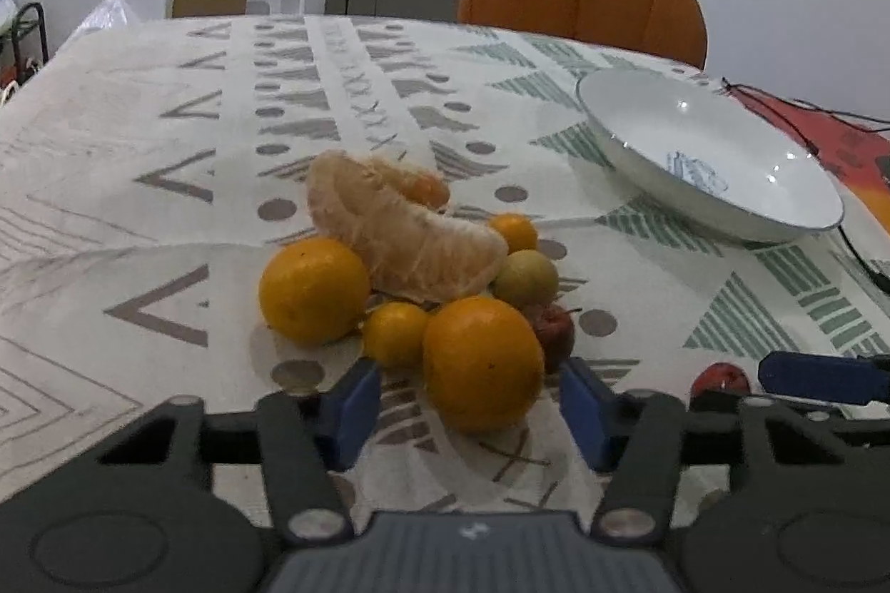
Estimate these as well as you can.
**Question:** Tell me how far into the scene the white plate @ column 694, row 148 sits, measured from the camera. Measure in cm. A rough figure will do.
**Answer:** I'd say 39 cm.

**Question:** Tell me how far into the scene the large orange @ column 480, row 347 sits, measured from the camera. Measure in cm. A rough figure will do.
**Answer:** I'd say 16 cm.

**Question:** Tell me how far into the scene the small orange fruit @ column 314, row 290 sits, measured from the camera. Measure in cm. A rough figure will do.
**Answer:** I'd say 17 cm.

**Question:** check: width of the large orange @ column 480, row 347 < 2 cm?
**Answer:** Nope

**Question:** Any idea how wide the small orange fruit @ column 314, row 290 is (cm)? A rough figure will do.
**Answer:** roughly 4 cm

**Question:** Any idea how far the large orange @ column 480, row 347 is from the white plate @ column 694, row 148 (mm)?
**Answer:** About 306 mm.

